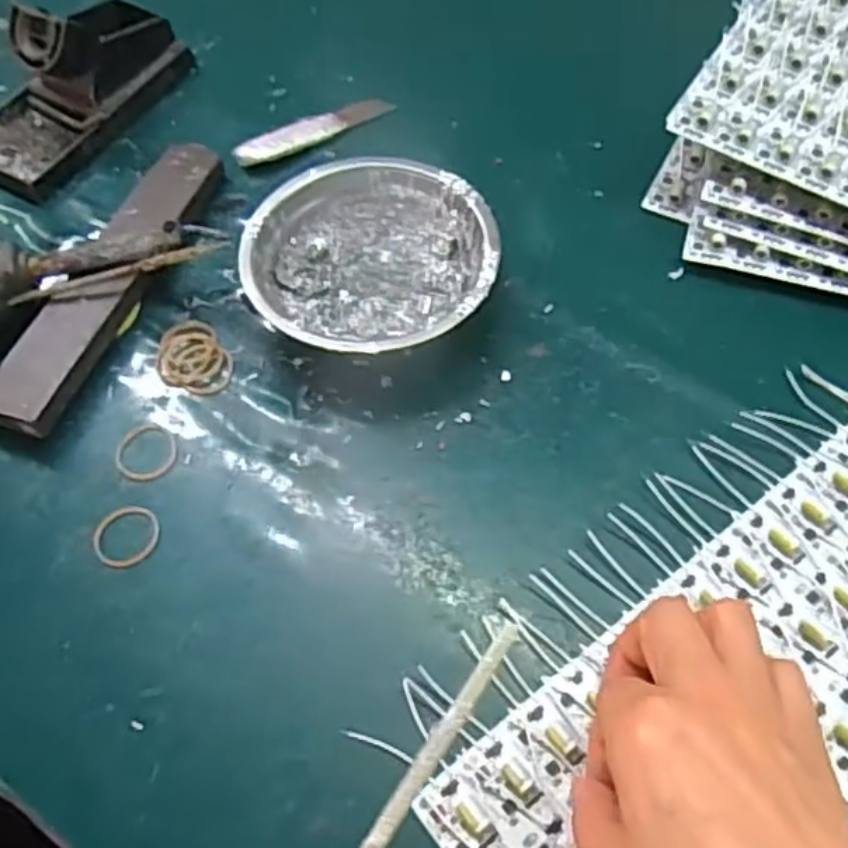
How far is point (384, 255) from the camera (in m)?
0.42
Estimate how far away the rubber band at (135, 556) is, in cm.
38.1
